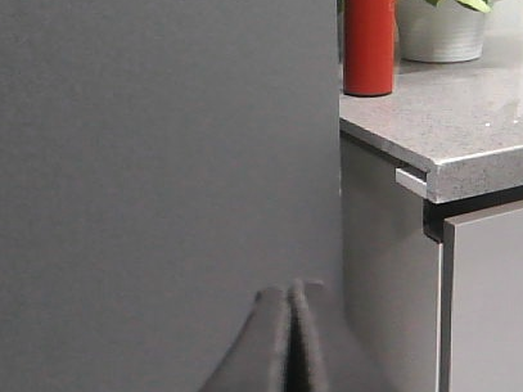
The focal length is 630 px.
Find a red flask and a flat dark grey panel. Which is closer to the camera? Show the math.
Red flask: pixel (369, 0), depth ≈ 82.0 cm
Flat dark grey panel: pixel (95, 116), depth ≈ 45.4 cm
Depths: 45.4 < 82.0
Closer: flat dark grey panel
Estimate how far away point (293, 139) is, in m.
0.570
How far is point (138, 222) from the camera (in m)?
0.497
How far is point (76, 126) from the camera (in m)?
0.444
